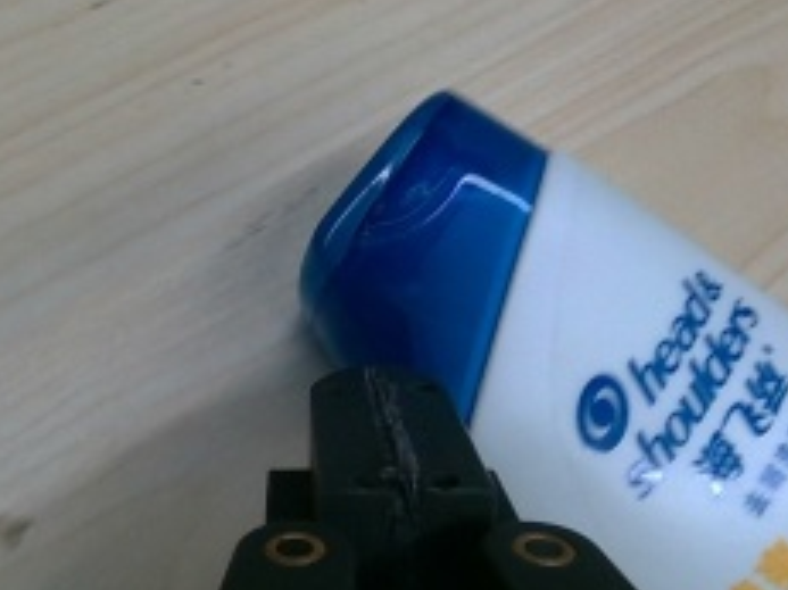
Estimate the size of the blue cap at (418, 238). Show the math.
Real size ~ 3.7 cm
Endpoints: (381, 361), (460, 100)
Size in the image = sqrt((460 - 381)**2 + (361 - 100)**2) = 273 px
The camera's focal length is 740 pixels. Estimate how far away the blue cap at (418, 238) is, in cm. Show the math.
Distance from the camera = focal length * real size / size in the image = 740 * 3.7 / 273 = 10.0 cm
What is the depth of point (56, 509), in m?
0.122
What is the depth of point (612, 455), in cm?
11.4
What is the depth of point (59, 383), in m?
0.128
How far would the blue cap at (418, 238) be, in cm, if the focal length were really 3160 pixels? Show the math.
Distance from the camera = focal length * real size / size in the image = 3160 * 3.7 / 273 = 42.8 cm
